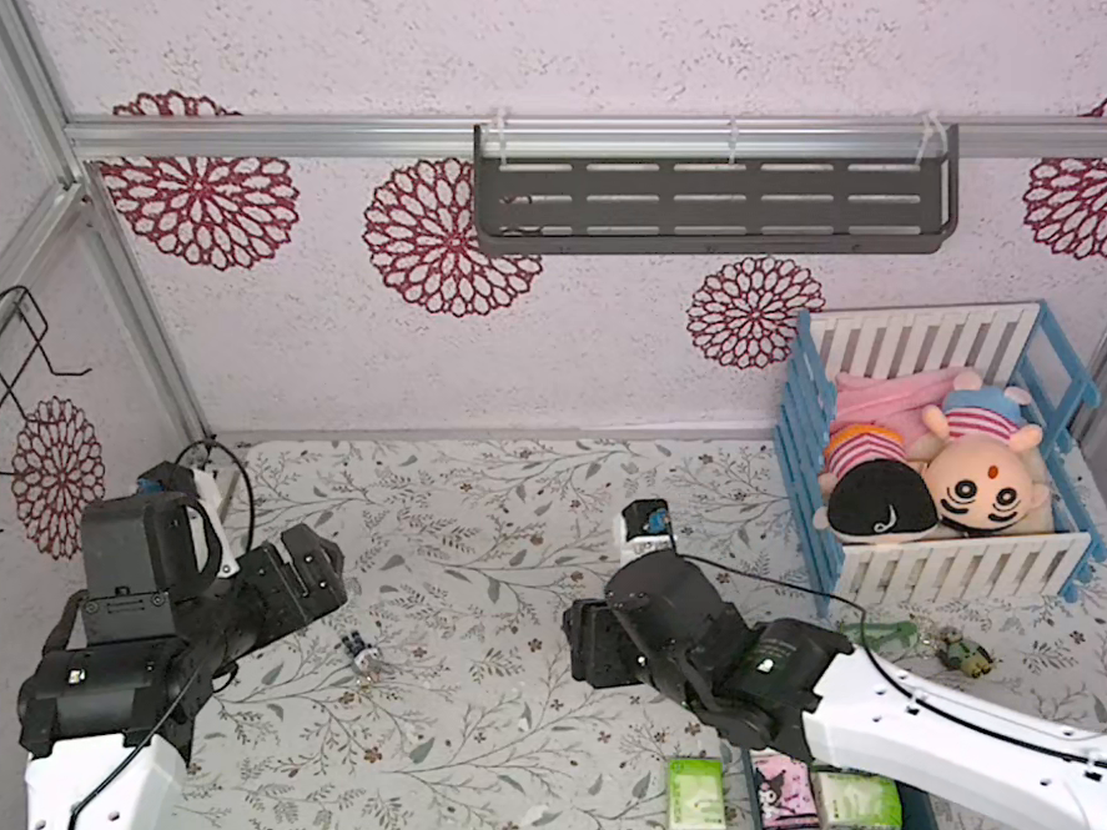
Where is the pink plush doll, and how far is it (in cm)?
(882, 413), 113.9 cm
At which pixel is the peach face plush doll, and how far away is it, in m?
(977, 447), 1.042 m
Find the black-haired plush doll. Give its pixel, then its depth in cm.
(877, 494), 101.6 cm
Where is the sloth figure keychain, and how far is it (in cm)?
(969, 657), 100.9 cm
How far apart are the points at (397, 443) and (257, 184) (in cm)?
36.5
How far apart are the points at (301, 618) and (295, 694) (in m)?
0.381
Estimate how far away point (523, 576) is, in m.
1.112
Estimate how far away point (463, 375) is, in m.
1.215
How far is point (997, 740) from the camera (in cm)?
50.1
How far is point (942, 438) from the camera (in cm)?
107.3
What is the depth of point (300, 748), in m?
0.960
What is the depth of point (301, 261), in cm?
108.2
